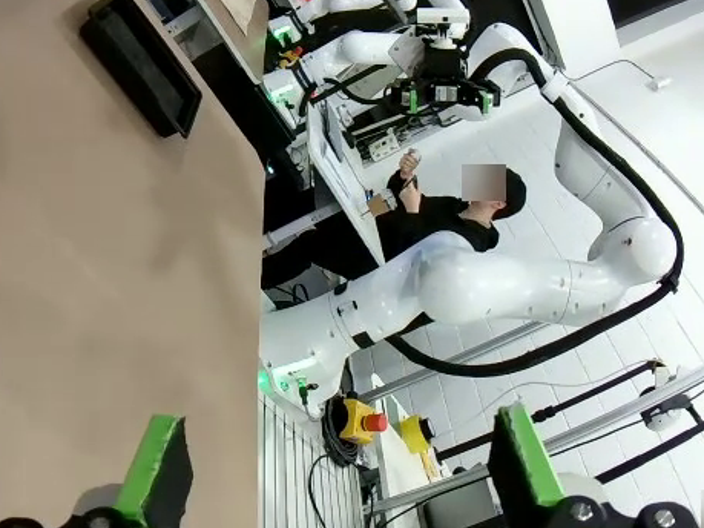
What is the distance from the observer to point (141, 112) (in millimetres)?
581

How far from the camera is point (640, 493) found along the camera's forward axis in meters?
2.096

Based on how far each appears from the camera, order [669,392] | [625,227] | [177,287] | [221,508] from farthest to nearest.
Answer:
[669,392]
[625,227]
[177,287]
[221,508]

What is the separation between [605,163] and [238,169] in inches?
23.02

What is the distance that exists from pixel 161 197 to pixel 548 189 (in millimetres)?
3935

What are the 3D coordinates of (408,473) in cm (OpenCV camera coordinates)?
(13.5, 49.4, 124.9)

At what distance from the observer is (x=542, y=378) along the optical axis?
2.828 metres

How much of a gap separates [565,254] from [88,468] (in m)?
3.669

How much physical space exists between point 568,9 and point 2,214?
498.7cm

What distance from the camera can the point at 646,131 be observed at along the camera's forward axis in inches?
143.13

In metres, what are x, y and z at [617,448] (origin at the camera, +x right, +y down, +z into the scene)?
(1.154, 0.799, 2.140)

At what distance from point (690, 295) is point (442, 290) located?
2474 millimetres

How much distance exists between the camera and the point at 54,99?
1.421ft

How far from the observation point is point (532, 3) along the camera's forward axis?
4.437m

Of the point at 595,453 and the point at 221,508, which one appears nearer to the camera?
the point at 221,508

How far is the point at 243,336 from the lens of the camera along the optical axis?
0.588 meters

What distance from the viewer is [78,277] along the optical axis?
1.248 feet

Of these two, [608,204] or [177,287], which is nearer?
[177,287]

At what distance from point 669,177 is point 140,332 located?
141.97 inches

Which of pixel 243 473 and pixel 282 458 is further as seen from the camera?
pixel 282 458

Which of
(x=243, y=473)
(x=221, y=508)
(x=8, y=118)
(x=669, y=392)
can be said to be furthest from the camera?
(x=669, y=392)

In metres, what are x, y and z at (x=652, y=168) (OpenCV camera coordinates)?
(2.032, -0.650, 3.354)

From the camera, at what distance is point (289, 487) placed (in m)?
0.819
